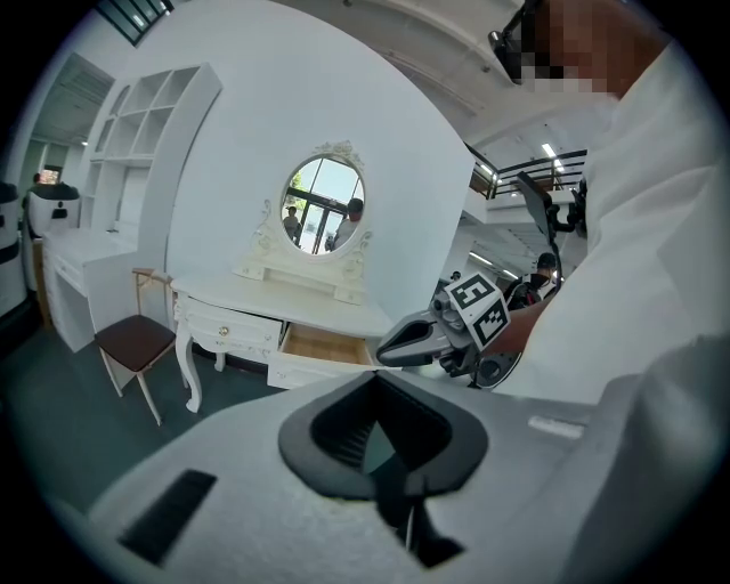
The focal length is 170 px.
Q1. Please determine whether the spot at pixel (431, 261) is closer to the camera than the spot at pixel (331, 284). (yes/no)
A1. no

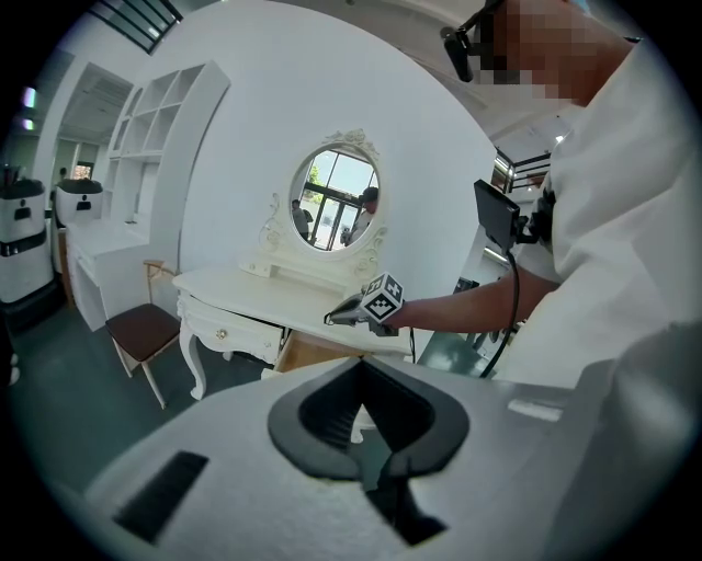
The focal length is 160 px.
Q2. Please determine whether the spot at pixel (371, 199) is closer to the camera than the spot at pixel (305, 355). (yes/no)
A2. no

